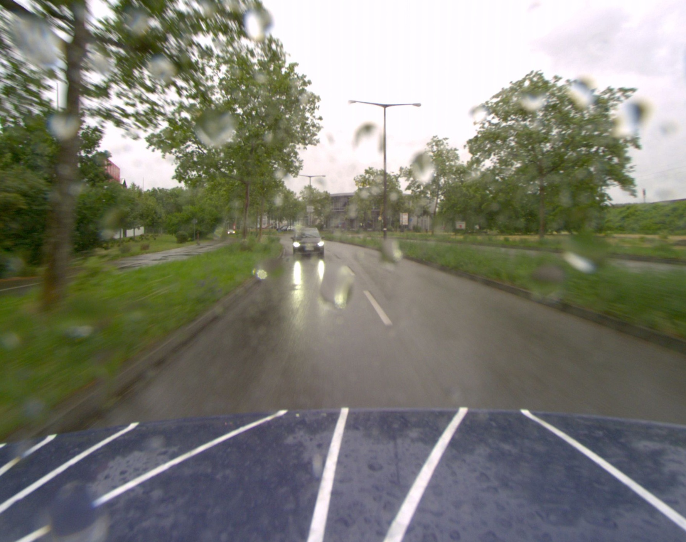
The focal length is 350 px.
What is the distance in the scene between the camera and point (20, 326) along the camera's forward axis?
4.91m

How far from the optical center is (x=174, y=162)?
17.8m

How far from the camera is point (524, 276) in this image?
26.3ft

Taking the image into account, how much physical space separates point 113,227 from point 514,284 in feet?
63.5

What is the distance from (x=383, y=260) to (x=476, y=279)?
25.2 feet

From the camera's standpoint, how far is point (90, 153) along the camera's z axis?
2397cm

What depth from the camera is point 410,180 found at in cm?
3629

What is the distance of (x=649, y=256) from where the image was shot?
13.3 metres

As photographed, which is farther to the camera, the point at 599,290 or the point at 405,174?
the point at 405,174

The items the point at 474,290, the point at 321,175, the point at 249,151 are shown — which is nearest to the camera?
the point at 474,290

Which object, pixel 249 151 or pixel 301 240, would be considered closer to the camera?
pixel 249 151

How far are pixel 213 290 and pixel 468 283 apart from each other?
660 cm

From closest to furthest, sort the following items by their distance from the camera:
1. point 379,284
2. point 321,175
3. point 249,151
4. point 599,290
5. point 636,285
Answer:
point 599,290 → point 636,285 → point 379,284 → point 249,151 → point 321,175

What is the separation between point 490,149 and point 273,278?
1703 cm

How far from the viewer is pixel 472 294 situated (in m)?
8.38

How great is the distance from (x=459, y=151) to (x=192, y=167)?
28.4 metres

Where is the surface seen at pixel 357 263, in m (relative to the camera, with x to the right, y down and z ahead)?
(0.70, -0.40, 16.12)

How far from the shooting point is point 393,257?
18792mm

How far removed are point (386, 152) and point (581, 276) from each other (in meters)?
19.0

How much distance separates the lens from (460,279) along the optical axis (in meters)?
10.4

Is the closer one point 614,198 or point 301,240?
point 301,240

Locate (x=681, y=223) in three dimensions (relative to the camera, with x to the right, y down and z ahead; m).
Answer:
(43.93, -6.17, 44.72)

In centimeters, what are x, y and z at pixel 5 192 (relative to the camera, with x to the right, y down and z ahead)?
(-1183, -279, 1218)
